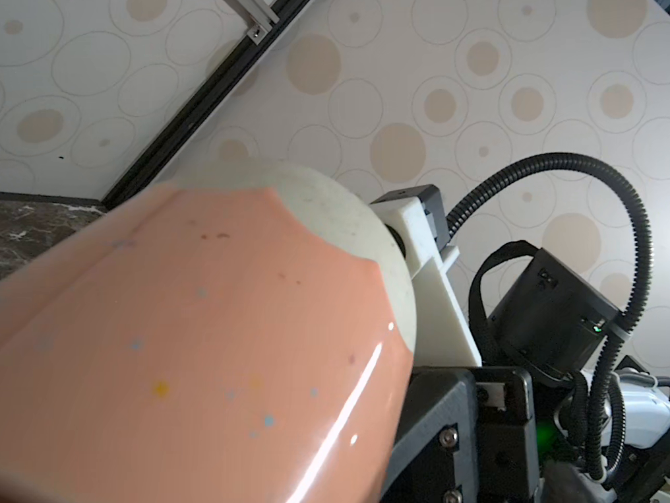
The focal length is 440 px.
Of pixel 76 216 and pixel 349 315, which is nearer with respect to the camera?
pixel 349 315

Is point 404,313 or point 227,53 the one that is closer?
point 404,313

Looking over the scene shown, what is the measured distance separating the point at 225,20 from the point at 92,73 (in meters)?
0.217

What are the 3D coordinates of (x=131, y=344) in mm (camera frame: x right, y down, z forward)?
(-28, 12, 71)

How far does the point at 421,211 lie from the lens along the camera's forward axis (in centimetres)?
19.2

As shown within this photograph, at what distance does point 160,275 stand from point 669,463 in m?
0.541

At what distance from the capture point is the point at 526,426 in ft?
0.582

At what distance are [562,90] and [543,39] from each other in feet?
0.304

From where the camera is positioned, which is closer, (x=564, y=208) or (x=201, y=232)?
(x=201, y=232)

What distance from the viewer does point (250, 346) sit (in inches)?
2.98

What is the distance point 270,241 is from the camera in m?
0.091

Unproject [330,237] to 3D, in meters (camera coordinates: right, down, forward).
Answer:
(0.000, -0.003, 0.099)

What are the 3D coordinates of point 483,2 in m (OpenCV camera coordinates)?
(0.269, -0.424, 0.751)

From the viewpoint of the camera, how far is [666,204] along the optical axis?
2.226 feet

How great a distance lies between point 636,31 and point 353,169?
0.558 m

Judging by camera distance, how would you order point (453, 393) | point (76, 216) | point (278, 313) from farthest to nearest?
1. point (76, 216)
2. point (453, 393)
3. point (278, 313)

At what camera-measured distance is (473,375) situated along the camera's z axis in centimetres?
18.8

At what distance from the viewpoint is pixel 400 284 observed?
0.360 feet

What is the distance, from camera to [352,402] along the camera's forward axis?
0.083 m

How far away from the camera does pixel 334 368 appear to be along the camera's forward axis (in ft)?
0.270

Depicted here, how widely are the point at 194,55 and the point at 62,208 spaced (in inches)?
12.06

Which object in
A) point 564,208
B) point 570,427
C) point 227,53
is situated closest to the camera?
point 570,427

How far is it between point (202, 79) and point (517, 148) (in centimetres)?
58.6
